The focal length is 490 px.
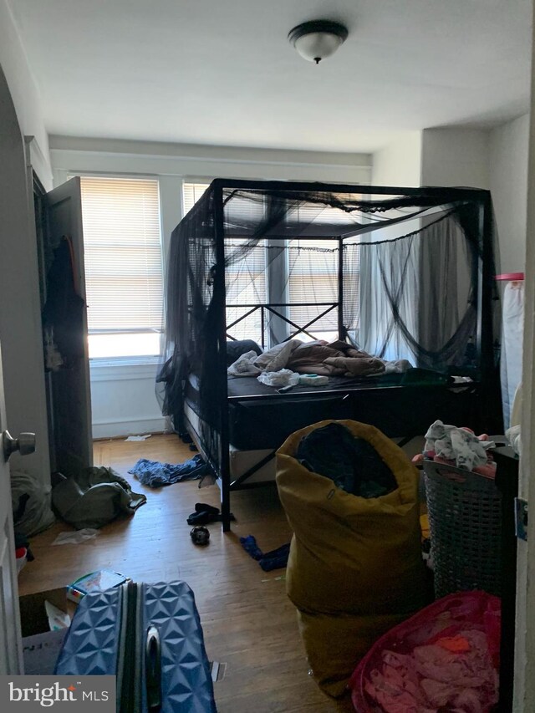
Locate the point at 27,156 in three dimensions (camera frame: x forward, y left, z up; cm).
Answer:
(271, 132, 109)

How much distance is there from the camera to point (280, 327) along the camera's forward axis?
15.4 ft

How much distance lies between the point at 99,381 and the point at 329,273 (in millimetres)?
2351

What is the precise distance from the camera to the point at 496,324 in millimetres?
3689

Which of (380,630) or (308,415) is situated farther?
(308,415)

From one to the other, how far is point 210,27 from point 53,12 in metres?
0.76

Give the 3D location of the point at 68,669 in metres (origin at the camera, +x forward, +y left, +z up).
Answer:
(1.15, 0.46, -0.73)

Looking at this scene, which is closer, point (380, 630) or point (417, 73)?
point (380, 630)

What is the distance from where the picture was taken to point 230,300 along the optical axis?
3174 mm

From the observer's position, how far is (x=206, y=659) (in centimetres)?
122

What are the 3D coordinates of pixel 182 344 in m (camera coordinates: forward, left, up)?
(3.80, 0.65, 0.09)

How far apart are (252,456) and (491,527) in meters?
1.44

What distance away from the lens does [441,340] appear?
3.43 m

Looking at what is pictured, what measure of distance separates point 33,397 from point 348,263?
2933 mm

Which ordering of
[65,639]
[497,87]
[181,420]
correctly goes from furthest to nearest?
[181,420] → [497,87] → [65,639]

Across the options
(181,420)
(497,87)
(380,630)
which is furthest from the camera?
(181,420)

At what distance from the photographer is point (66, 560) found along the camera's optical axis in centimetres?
246

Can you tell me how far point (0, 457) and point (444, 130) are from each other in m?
4.28

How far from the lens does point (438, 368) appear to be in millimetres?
3400

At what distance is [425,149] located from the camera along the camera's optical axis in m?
4.18

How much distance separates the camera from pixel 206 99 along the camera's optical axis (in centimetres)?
345

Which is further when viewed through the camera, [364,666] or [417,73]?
[417,73]

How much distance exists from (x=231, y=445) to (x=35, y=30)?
242 cm
